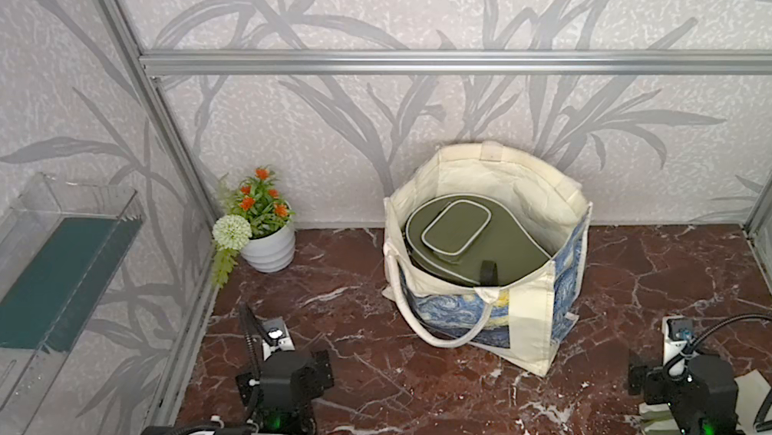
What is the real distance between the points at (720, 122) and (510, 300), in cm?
57.2
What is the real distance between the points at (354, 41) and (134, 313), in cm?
60.5
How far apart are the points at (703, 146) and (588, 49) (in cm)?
33.5
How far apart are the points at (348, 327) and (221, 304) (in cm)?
25.4
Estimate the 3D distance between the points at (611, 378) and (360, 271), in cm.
53.0
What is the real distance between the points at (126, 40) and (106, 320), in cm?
45.2
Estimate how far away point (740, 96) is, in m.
1.041
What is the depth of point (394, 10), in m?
0.916
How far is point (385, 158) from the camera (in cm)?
114.1
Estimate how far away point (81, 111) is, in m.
0.850
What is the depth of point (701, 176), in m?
1.187
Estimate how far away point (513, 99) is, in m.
1.049
